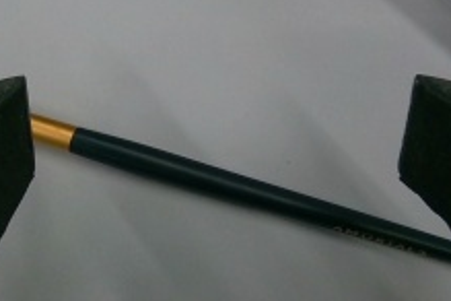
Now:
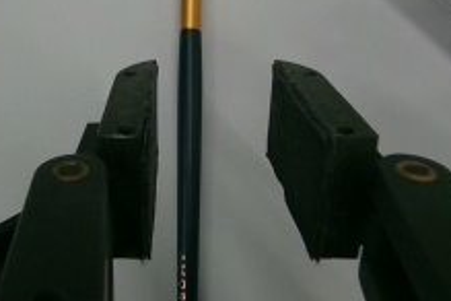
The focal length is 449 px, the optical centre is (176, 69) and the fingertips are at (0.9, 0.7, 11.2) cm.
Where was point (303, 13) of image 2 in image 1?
[317, 33]
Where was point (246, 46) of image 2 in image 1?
[251, 68]
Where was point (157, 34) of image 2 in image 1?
[149, 54]
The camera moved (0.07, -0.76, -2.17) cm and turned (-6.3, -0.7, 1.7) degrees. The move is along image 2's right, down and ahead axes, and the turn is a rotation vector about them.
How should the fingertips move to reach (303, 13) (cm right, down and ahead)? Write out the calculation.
Match in image 1: (317, 33)
Lens distortion: small
Corrected for the turn = (317, 33) rotated by (6.3, 0.7, -1.7) degrees = (323, -22)
Shift in y = -22 − 13 = -35 px
Pixels from centre = -22 − 69 = -91 px
Depth = (focal length × move down − pixels from centre × move ahead) ÷ shift = (449 × (-0.76) − (-91) × (-2.17)) ÷ (-35) = (-341.24 − 197.47) ÷ (-35) = -538.71 ÷ (-35) = 15.4 cm
Right of the camera = (x − centre x) × depth ÷ focal length = (303 − 176) × 15.4 ÷ 449 = 4.4 cm
Down from the camera = (y − centre y) × depth ÷ focal length = (13 − 69) × 15.4 ÷ 449 = -1.9 cm
Offset = (right, down, depth) − fingertips = (4.4, -1.9, 15.4) − (0.9, 0.7, 11.2) = (3.5, -2.6, 4.2) cm
Would closing now pinch that exact spot? no
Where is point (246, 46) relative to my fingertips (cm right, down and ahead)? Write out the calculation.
Match in image 1: (251, 68)
Lens distortion: small
Corrected for the turn = (251, 68) rotated by (6.3, 0.7, -1.7) degrees = (256, 16)
Shift in y = 16 − 46 = -30 px
Pixels from centre = 16 − 69 = -53 px
Depth = (focal length × move down − pixels from centre × move ahead) ÷ shift = (449 × (-0.76) − (-53) × (-2.17)) ÷ (-30) = (-341.24 − 115.01) ÷ (-30) = -456.25 ÷ (-30) = 15.2 cm
Right of the camera = (x − centre x) × depth ÷ focal length = (246 − 176) × 15.2 ÷ 449 = 2.4 cm
Down from the camera = (y − centre y) × depth ÷ focal length = (46 − 69) × 15.2 ÷ 449 = -0.8 cm
Offset = (right, down, depth) − fingertips = (2.4, -0.8, 15.2) − (0.9, 0.7, 11.2) = (1.5, -1.5, 4.0) cm
Would closing now pinch that exact spot? no
